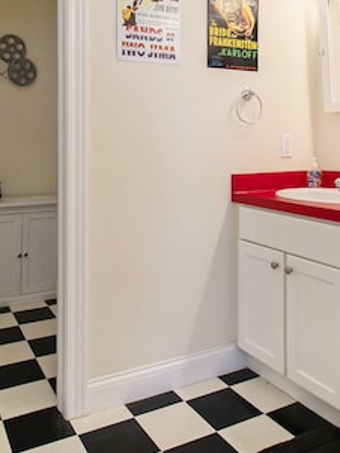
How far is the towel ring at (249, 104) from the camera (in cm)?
216.2
